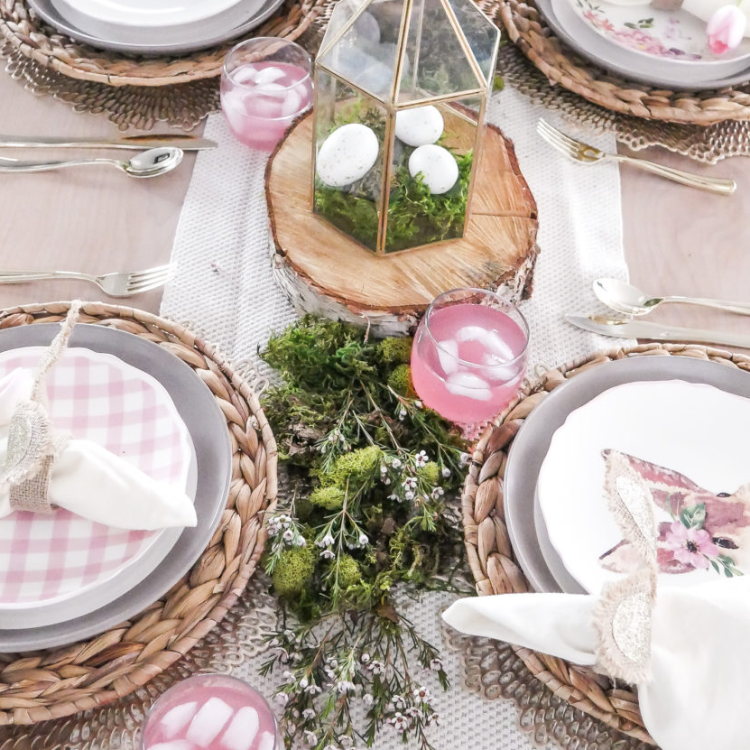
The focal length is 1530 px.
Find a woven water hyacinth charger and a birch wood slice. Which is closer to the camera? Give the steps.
Woven water hyacinth charger: pixel (129, 64), depth ≈ 155.3 cm
Birch wood slice: pixel (398, 274), depth ≈ 138.6 cm
Depths: 138.6 < 155.3
Closer: birch wood slice
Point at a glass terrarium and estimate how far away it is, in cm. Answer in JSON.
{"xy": [402, 106], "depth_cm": 130.7}
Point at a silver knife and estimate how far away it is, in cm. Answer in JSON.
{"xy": [684, 333], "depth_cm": 138.0}
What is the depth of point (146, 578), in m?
1.17
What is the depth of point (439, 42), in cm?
131.3
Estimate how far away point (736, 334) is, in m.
1.39
